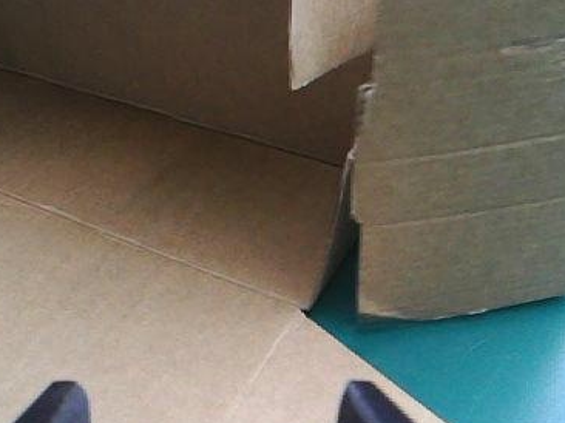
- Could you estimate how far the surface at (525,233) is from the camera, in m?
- approximately 0.305 metres
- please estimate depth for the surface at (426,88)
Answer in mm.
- approximately 251 millimetres
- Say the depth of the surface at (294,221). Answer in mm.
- approximately 373 millimetres
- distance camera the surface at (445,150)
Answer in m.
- approximately 0.270 metres
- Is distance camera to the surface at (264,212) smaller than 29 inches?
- yes
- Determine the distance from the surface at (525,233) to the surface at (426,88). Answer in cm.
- approximately 8.6 centimetres
